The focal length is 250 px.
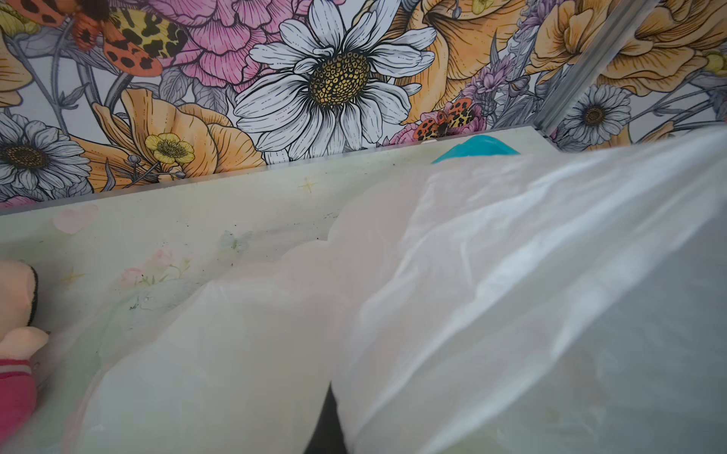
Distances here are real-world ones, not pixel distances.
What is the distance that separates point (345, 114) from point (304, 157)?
0.113 metres

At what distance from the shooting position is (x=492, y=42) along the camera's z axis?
0.459 meters

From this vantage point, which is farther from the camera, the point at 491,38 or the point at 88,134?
the point at 491,38

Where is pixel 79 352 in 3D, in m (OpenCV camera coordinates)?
(-0.301, 0.136, 0.278)

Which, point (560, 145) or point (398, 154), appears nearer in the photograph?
point (398, 154)

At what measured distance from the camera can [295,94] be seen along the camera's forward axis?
408 mm

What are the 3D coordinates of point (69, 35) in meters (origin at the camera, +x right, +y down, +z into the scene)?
(-0.309, -0.187, 0.274)

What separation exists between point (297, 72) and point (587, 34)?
0.599 meters

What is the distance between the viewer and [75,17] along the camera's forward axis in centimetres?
26.7

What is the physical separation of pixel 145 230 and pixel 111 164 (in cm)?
12.1

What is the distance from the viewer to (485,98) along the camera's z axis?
56.2 cm

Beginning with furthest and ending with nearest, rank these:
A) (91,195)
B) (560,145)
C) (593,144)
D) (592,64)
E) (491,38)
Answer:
(560,145) → (593,144) → (592,64) → (491,38) → (91,195)

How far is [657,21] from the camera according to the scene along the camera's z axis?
475 mm

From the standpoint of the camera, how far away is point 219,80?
356 millimetres

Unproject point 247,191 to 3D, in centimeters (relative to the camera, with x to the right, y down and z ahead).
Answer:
(-18.2, -4.5, 43.0)

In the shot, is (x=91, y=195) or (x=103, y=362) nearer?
(x=103, y=362)

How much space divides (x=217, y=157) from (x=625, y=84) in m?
0.829

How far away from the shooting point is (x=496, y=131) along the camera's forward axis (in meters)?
0.614

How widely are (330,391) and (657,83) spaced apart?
78.5 centimetres

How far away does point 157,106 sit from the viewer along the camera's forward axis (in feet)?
1.163

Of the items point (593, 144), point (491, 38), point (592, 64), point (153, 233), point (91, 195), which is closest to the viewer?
point (153, 233)

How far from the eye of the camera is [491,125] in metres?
0.635

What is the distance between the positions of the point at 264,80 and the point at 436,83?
310 mm
